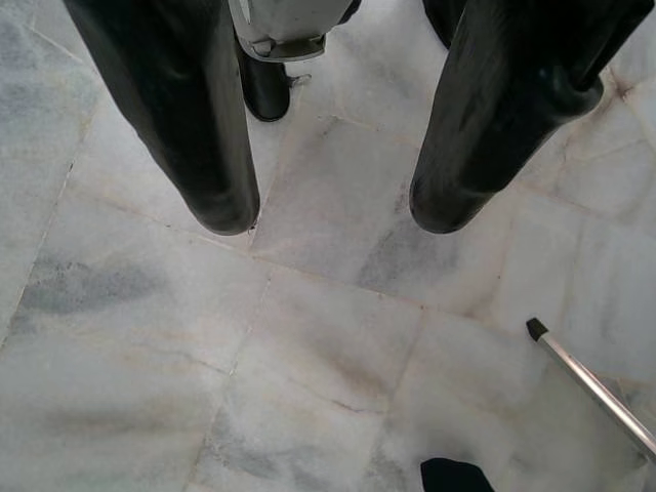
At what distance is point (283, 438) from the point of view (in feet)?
2.239

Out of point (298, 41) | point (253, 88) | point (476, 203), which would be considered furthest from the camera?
point (253, 88)

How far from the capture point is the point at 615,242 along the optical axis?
0.764 metres

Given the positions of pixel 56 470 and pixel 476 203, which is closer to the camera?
pixel 476 203

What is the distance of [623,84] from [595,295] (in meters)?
0.390

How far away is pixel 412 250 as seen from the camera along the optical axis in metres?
0.688

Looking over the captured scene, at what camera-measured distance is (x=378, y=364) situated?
27.46 inches

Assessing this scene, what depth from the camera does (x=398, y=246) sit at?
68.3 centimetres

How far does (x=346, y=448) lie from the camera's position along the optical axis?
0.702m

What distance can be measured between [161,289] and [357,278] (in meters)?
0.313

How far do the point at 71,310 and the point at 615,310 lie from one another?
97.0 centimetres

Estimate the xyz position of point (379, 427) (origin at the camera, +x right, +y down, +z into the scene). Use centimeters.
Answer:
(9.0, 31.0, 70.9)

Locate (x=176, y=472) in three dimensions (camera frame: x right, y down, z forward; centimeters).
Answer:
(-25.0, 36.4, 66.1)

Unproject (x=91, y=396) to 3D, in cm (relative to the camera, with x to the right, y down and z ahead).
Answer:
(-37.0, 22.6, 62.6)

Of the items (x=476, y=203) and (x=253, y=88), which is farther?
(x=253, y=88)

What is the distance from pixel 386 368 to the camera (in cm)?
70.1

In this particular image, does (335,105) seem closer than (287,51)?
No

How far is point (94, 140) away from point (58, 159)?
5.9 centimetres

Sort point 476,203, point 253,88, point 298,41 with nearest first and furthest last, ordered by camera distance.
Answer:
point 476,203 < point 298,41 < point 253,88

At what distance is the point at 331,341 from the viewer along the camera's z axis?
26.77 inches

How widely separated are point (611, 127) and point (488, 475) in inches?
27.20

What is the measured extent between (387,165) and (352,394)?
391mm

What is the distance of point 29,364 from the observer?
60.6cm
